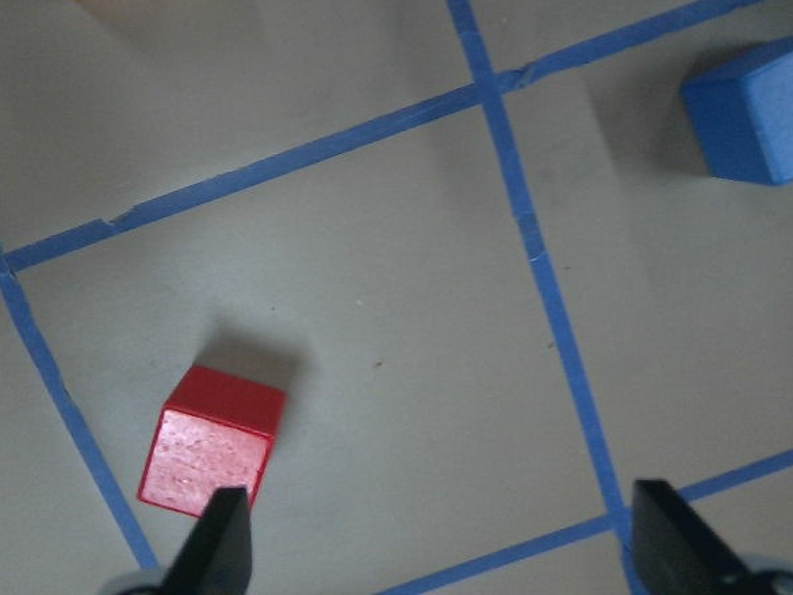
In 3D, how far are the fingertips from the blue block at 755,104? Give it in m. The gap is 0.204 meters.
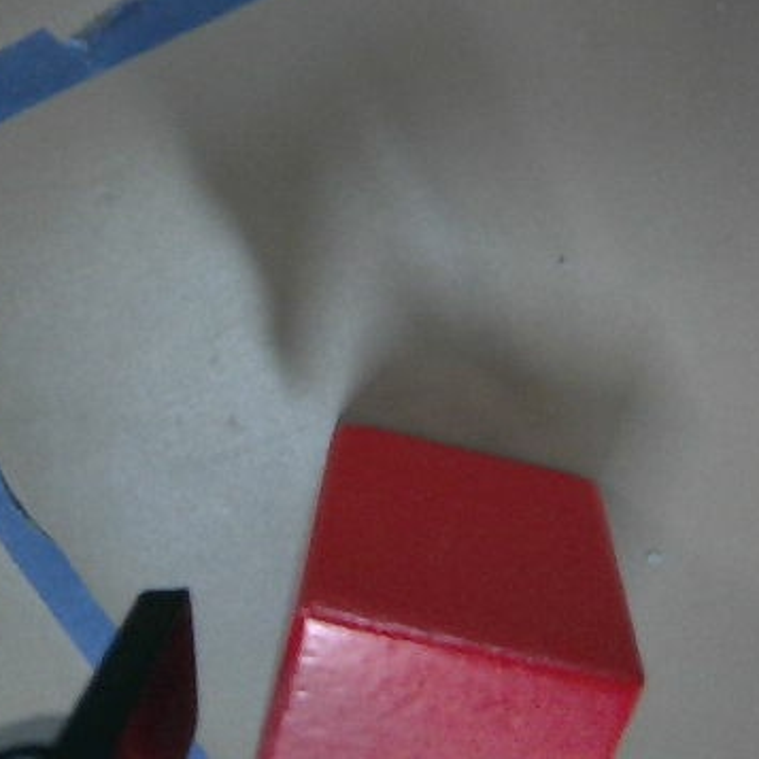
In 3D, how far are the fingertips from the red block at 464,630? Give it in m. The gap is 0.022 meters.
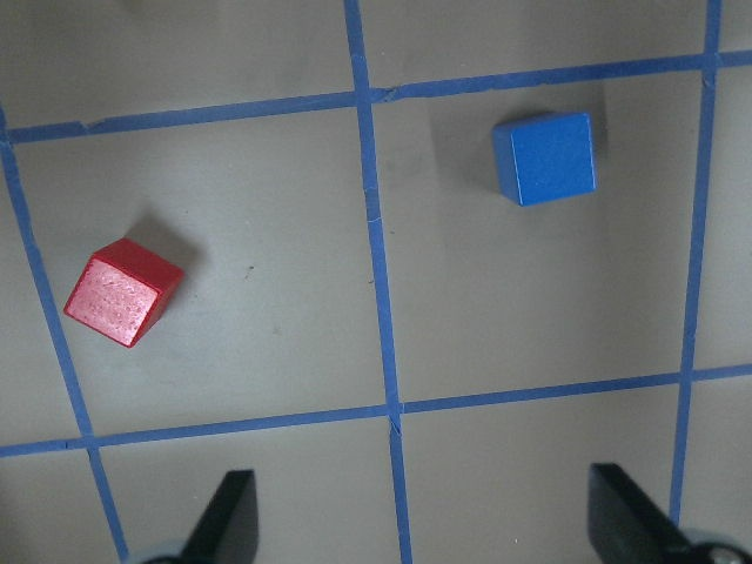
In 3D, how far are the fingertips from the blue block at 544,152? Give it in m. The gap is 0.239 meters.
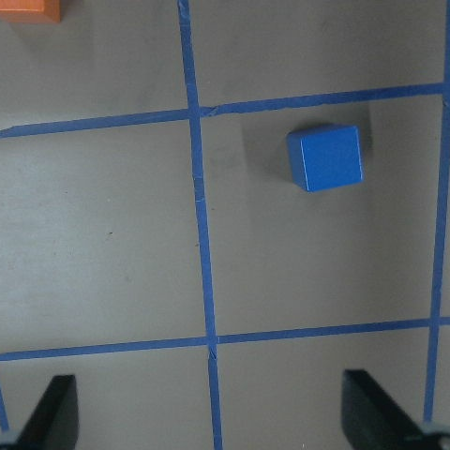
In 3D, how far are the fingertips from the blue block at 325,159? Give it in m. The gap is 0.267 meters.
